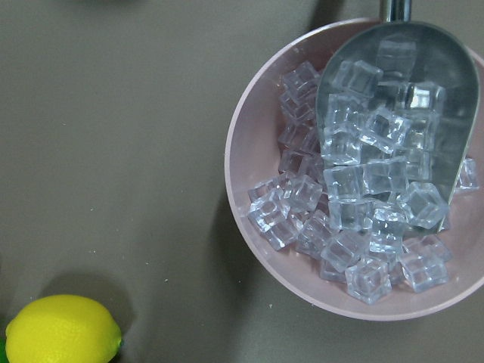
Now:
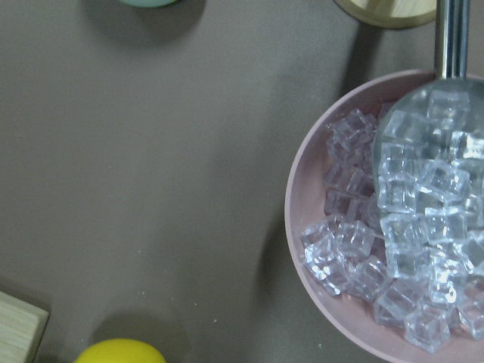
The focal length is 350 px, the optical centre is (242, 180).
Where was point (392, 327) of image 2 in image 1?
[336, 283]
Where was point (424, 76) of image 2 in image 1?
[371, 23]
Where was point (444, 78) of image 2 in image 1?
[389, 24]
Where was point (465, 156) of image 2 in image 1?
[411, 106]
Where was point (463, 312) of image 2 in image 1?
[406, 266]
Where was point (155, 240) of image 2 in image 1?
[108, 198]
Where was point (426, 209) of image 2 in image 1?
[370, 160]
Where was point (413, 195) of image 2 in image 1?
[357, 147]
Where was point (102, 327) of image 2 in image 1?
[51, 284]
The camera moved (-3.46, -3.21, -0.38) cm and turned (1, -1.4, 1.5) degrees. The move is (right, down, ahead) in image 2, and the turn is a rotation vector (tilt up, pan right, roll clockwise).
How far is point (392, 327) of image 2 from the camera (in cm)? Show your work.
In image 1: (336, 283)
Lens distortion: small
Corrected for the turn = (336, 283) rotated by (-1, 1.4, -1.5) degrees = (349, 288)
Shift in x = 349 − 392 = -43 px
Pixels from centre = 349 − 242 = 107 px
Depth = (focal length × move right − pixels from centre × move ahead) / shift = (350 × (-3.46) − 107 × (-0.38)) / (-43) = (-1211 − (-40.66)) / (-43) = -1170.34 / (-43) = 27.2 cm
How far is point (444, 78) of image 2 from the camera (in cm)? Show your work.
In image 1: (389, 24)
Lens distortion: small
Corrected for the turn = (389, 24) rotated by (-1, 1.4, -1.5) degrees = (394, 26)
Shift in y = 26 − 78 = -52 px
Pixels from centre = 26 − 180 = -154 px
Depth = (focal length × move down − pixels from centre × move ahead) / shift = (350 × (-3.21) − (-154) × (-0.38)) / (-52) = (-1123.5 − 58.52) / (-52) = -1182.02 / (-52) = 22.7 cm
